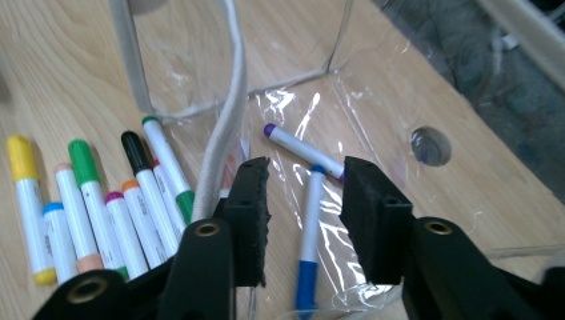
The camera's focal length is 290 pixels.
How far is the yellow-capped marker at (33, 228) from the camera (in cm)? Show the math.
Actual span ≈ 13.2 cm
Edges: (17, 136), (44, 285)
Span in pixels = √((44 − 17)² + (285 − 136)²) = 151 px
Depth = focal length × actual span / span in pixels = 290 × 13.2 / 151 = 25.4 cm
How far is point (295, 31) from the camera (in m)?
0.364
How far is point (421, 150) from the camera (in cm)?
32.3
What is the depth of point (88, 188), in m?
0.247
